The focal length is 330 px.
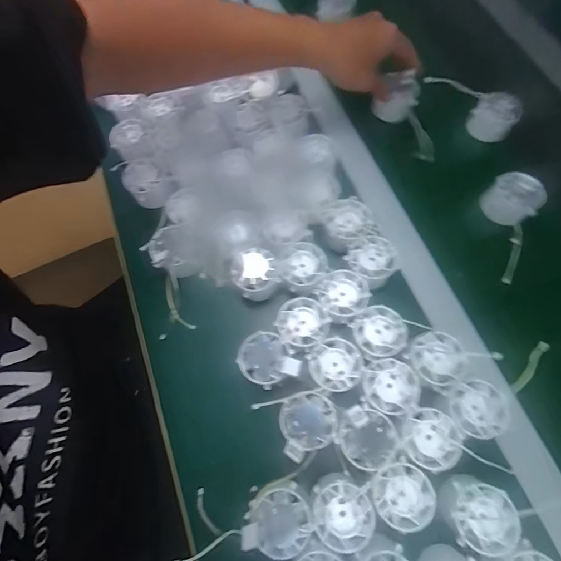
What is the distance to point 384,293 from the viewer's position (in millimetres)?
366

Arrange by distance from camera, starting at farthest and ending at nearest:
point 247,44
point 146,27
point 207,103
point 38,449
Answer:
point 207,103 > point 247,44 > point 146,27 > point 38,449

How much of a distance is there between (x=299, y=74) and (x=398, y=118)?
152 millimetres

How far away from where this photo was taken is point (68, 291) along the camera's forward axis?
70.2cm

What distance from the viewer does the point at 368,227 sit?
35.4cm

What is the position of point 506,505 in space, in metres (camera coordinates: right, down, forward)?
(0.182, 0.181, 0.268)

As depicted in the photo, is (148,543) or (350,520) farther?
(148,543)

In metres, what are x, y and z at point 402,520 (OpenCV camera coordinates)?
(0.101, 0.198, 0.276)

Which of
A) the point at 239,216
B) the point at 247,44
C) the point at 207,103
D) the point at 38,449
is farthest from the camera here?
the point at 207,103

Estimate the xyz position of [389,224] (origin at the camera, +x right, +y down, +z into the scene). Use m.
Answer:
(0.176, -0.090, 0.537)

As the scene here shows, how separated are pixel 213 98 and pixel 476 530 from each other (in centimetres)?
52.5

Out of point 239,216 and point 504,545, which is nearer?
point 504,545

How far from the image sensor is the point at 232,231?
0.367 meters

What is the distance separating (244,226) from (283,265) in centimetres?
6.6

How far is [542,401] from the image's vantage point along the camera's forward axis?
39.3 cm

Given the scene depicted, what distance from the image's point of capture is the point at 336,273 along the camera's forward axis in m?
0.345

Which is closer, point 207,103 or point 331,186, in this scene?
point 331,186

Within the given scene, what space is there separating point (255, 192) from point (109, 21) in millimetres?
191

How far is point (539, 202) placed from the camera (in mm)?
371

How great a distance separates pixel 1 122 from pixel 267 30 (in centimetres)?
22.8

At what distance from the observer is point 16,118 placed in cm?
23.8

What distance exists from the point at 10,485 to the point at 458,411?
351mm

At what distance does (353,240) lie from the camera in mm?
353
